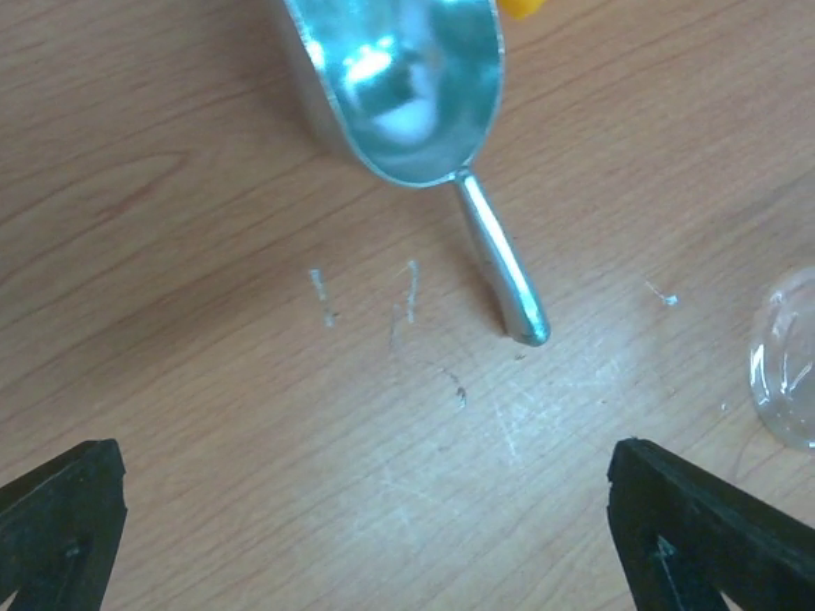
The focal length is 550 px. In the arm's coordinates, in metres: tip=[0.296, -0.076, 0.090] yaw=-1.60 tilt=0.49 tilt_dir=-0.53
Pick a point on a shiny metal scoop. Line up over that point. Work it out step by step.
Shiny metal scoop: pixel (391, 32)
Going straight down, the gripper lands at: (304, 385)
Gap right in the image ≈ 0.021 m
Gap up in the image ≈ 0.103 m
Image right, in the arm's axes = (cos(yaw), sin(yaw)) = (cos(-1.60), sin(-1.60)) = (-0.029, -1.000)
Image up, in the arm's axes = (-sin(yaw), cos(yaw)) = (1.000, -0.029)
Move = gap right × image right + gap up × image up = 0.021 × (-0.029, -1.000) + 0.103 × (1.000, -0.029) = (0.102, -0.024) m
Goal = tip + move = (0.296, -0.076) + (0.102, -0.024) = (0.398, -0.100) m
Distance to move = √(0.102² + (-0.024)²) = 0.105 m
Lined up before the move (within 0.02 m)? 0.105 ≥ 0.02, so no
